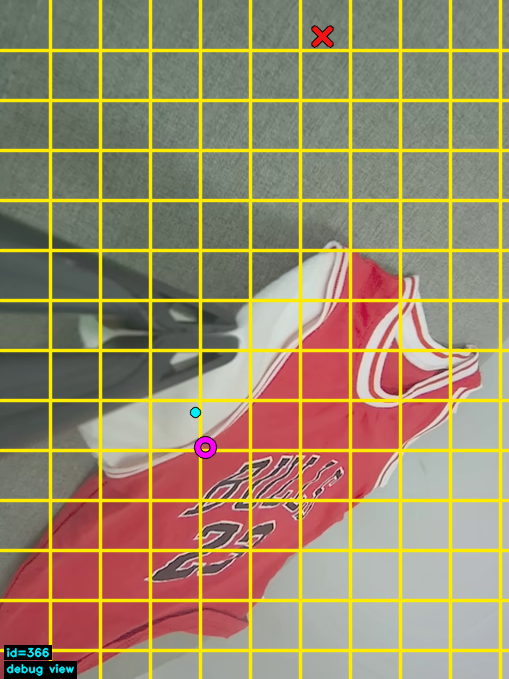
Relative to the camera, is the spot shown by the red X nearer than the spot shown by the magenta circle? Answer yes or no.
Yes.
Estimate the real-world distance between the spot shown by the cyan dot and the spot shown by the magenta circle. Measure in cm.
About 5.9 centimeters.
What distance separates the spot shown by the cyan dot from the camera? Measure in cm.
About 19.3 centimeters.
